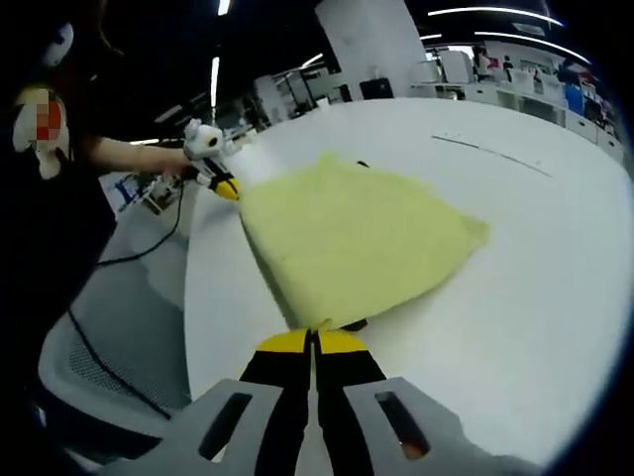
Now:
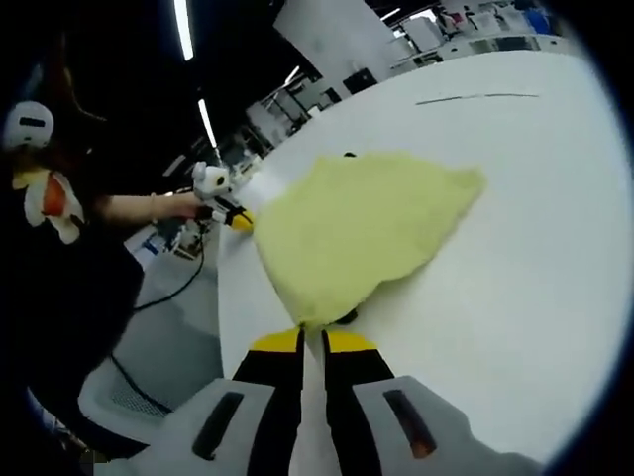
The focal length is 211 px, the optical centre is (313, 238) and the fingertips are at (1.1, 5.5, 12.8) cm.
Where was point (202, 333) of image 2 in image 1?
[165, 301]
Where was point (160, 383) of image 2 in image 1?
[120, 354]
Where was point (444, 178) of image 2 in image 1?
[456, 221]
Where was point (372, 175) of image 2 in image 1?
[384, 192]
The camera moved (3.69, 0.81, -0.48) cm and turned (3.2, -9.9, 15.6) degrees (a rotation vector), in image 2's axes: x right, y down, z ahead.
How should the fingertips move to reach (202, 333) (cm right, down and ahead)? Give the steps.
Match in image 1: (165, 301)
Lens distortion: too large to triangulate
Depth by eye ≈ 27.9 cm
Right of the camera ≈ -17.8 cm
Down from the camera ≈ 15.3 cm
From the fingertips = (right, down, depth) - fingertips = (-17.8, 15.3, 27.9) - (1.1, 5.5, 12.8) = (-18.9, 9.8, 15.1) cm
Is that point where the fingertips would close? no
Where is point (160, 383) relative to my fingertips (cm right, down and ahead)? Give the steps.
Match in image 1: (120, 354)
Lens distortion: large, but it mostly cancels out here
Corrected for the turn = (120, 354) rotated by (-3.2, 9.9, -15.6) degrees = (207, 395)
Disparity in x = 207 - 160 = 47 px
Pixels from centre = 207 - 313 = -106 px
Depth = (focal length · move right - pixels from centre · move ahead) / disparity = (211 · 3.69 - (-106) · (-0.48)) / 47 = (778.59 - 50.88) / 47 = 727.71 / 47 = 15.5 cm
Right of the camera ≈ -18.2 cm
Down from the camera ≈ 17.3 cm
From the fingertips = (right, down, depth) - fingertips = (-18.2, 17.3, 15.5) - (1.1, 5.5, 12.8) = (-19.3, 11.8, 2.7) cm
Is that point where the fingertips would close? no
